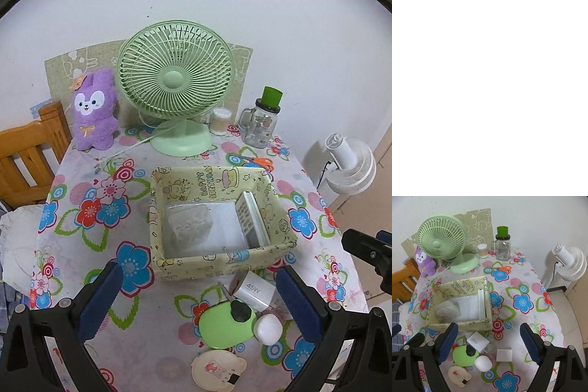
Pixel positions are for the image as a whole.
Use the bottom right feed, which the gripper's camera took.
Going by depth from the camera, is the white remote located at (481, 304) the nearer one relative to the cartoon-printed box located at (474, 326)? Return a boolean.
false
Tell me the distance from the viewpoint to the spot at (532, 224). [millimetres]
approx. 433 mm
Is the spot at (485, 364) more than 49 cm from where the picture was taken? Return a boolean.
false
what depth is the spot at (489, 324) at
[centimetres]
approx. 23.5 cm
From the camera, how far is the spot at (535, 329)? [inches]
approx. 10.9 in
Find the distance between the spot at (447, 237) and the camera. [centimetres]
approx. 26.5 cm
